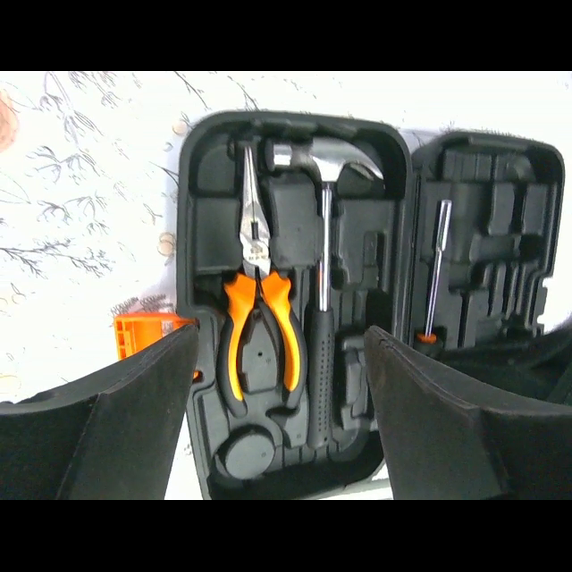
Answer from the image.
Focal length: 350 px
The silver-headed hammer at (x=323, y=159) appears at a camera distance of 20cm.
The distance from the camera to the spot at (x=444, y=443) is 8cm.
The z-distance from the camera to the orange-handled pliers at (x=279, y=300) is 21cm.
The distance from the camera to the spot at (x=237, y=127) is 19cm.
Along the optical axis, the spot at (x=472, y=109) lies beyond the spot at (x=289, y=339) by 5cm.
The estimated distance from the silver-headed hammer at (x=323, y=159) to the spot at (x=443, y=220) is 10cm.
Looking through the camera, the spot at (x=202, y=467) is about 22cm away.
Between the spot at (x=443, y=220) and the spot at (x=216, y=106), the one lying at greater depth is the spot at (x=443, y=220).
